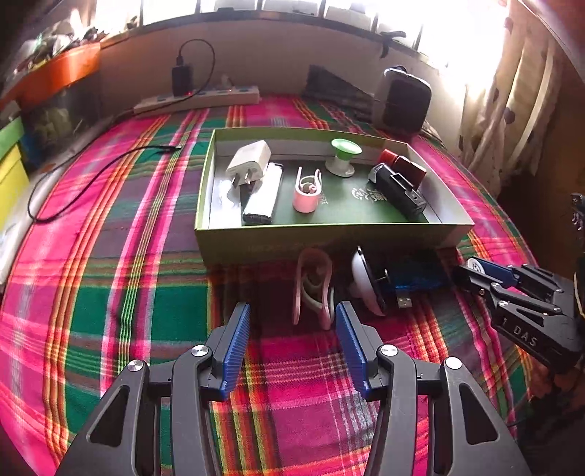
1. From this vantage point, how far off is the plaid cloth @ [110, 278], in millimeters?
126 mm.
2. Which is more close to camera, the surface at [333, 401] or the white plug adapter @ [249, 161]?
The surface at [333, 401].
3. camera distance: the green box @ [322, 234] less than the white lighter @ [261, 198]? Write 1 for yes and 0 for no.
1
